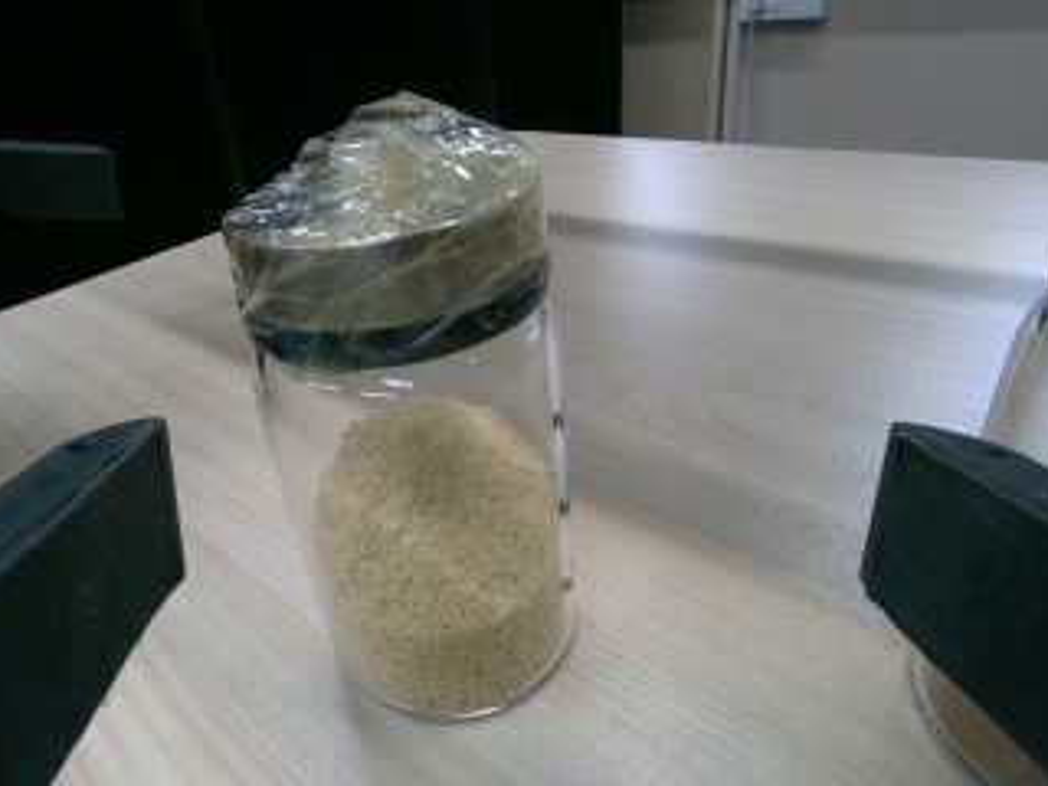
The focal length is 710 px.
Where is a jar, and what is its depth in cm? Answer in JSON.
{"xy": [388, 243], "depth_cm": 10.2}
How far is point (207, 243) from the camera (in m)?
0.472
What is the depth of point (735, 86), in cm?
159.6
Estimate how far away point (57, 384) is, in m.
0.319
